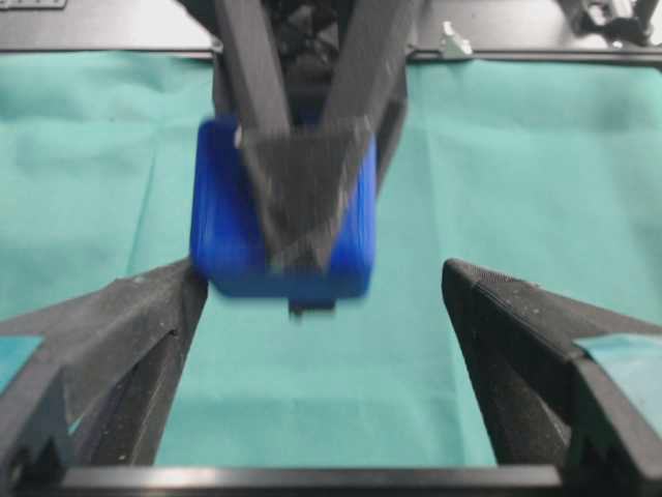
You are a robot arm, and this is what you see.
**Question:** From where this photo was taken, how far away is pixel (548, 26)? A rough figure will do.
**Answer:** around 68 centimeters

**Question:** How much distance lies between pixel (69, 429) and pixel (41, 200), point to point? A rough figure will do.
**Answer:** around 47 centimeters

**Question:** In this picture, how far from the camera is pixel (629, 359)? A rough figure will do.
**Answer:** around 9 centimeters

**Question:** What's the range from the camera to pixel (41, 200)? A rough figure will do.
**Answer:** around 52 centimeters

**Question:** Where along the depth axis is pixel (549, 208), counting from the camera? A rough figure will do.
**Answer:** around 53 centimeters

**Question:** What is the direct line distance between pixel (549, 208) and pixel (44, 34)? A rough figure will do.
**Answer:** around 51 centimeters

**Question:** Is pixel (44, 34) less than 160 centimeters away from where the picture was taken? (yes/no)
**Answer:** yes

